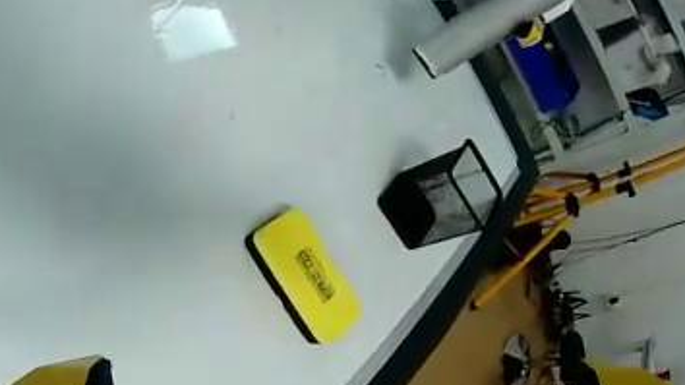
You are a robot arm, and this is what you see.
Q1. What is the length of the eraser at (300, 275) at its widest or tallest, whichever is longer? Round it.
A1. About 4in.

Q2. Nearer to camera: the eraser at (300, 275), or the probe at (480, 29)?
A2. The eraser is closest.

